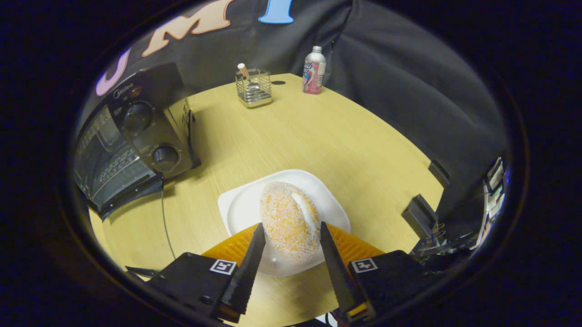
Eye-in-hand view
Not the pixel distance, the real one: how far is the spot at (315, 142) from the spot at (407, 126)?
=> Looks like 52.9 centimeters.
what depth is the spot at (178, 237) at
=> The spot at (178, 237) sits about 13.0 centimeters away.
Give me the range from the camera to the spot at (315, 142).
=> It's roughly 25.1 centimeters from the lens.
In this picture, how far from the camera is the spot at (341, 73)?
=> 62.3 centimeters, roughly.
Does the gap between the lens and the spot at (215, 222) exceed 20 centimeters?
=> no
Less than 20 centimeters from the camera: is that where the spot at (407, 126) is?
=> no
